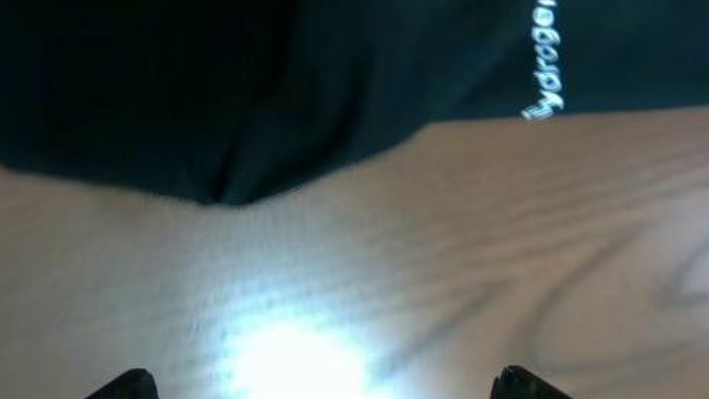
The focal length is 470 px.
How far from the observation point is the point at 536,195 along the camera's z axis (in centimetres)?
23.4

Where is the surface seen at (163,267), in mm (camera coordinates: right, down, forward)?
(-77, 27, 184)

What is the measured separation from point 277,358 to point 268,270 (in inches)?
1.61

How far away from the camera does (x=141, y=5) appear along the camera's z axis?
161mm

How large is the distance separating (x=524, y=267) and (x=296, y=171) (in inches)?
5.11

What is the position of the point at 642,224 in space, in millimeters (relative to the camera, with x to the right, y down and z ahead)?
(152, 14, 257)

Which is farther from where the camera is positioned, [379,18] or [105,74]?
[379,18]

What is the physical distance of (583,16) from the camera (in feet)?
0.714

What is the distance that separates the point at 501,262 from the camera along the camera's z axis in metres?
0.233

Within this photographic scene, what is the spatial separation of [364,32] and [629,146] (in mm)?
156

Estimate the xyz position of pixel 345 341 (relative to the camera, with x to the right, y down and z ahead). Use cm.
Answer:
(-0.4, 6.5, 21.2)

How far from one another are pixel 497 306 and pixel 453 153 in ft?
0.262

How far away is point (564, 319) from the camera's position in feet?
0.817

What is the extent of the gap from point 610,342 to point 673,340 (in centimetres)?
4.5

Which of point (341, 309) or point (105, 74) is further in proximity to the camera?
point (341, 309)

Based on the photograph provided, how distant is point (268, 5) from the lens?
17.2cm

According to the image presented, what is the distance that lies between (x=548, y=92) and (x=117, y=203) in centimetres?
18.6

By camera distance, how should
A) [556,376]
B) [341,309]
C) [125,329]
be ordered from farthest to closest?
1. [556,376]
2. [341,309]
3. [125,329]

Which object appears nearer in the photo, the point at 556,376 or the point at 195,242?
the point at 195,242

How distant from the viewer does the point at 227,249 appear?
0.628 ft

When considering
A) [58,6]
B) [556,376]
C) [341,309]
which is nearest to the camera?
[58,6]

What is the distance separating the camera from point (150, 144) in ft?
0.520

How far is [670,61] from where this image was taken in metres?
0.240
